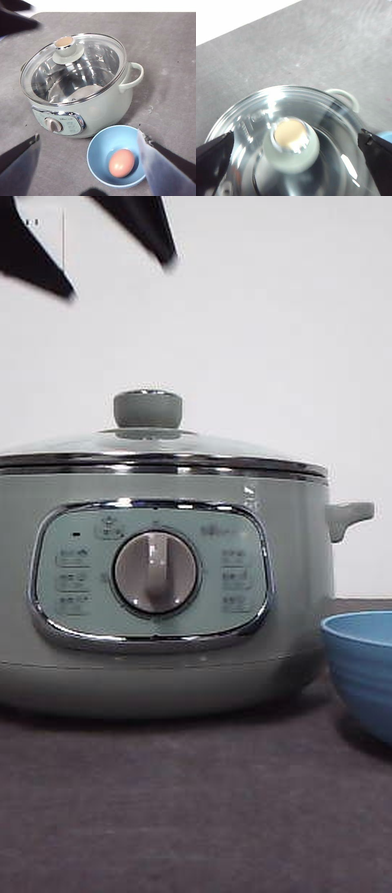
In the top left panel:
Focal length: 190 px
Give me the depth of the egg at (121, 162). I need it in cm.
35 cm
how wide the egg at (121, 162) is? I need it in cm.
4 cm
